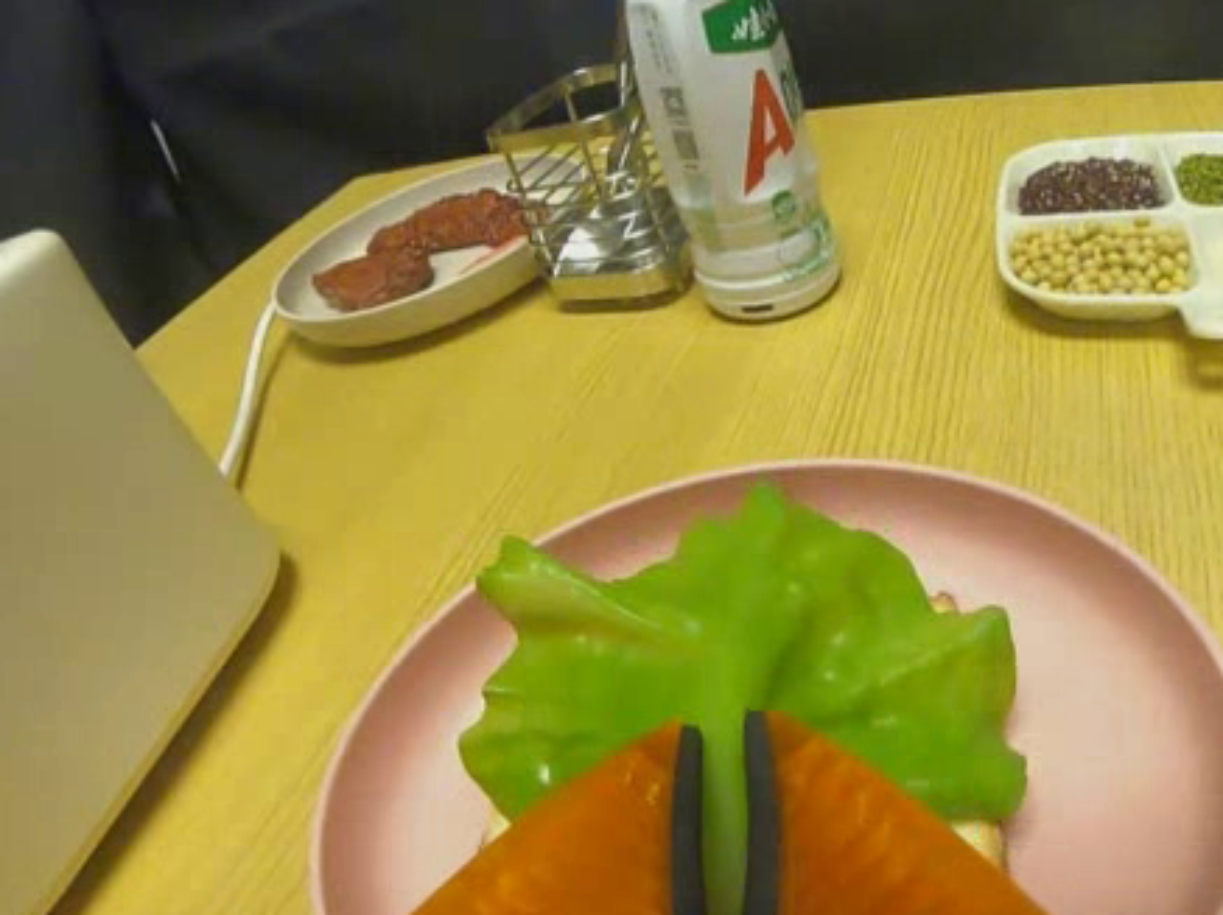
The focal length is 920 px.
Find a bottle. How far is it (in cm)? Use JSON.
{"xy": [729, 104], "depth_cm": 33.9}
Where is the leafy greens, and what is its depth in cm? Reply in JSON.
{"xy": [748, 639], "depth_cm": 15.6}
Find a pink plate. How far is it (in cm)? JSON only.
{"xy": [1126, 639], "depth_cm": 18.6}
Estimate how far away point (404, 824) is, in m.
0.19
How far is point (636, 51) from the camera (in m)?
0.34
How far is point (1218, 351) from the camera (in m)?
0.29
